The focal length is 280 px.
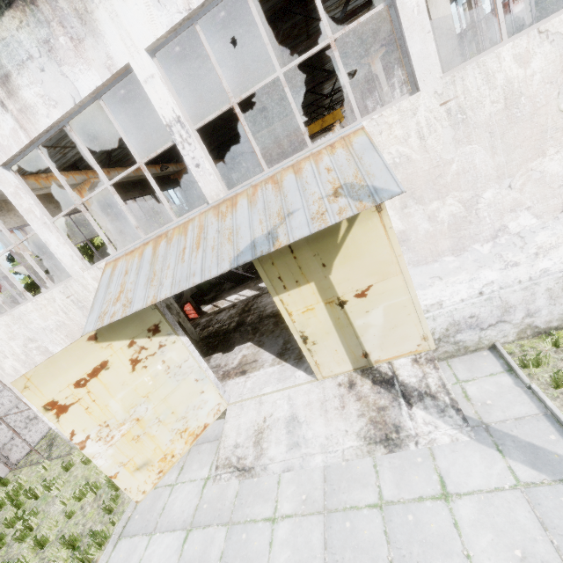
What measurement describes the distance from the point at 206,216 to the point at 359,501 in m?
5.78

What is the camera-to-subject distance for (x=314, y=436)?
617 centimetres

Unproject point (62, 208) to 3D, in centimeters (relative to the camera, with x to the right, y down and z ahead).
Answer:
(-981, -330, 1263)

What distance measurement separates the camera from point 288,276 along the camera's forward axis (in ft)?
20.0

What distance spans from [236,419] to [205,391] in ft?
3.61

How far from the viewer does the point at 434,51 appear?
4242mm

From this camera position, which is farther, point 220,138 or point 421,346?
point 220,138

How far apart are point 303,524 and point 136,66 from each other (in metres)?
8.41

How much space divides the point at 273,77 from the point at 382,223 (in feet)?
10.4

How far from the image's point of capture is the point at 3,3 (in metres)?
4.69

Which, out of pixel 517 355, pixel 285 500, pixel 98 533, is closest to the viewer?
pixel 285 500

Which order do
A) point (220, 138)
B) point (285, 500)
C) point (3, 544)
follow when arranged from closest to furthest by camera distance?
point (285, 500), point (3, 544), point (220, 138)

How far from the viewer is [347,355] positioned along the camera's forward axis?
266 inches

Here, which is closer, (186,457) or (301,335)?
(301,335)

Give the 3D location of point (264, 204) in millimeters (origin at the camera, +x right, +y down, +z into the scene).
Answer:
(-293, -1316, 4812)

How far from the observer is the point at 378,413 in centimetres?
589

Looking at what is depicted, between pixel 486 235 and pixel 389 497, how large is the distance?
4.90 metres

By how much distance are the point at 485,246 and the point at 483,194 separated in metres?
0.98

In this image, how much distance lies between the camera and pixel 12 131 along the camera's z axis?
556cm

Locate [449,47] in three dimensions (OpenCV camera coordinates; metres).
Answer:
(4.46, -6.18, 7.45)

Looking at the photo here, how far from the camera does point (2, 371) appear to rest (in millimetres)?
8680

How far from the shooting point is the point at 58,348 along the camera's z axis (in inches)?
313

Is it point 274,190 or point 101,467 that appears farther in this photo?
point 101,467
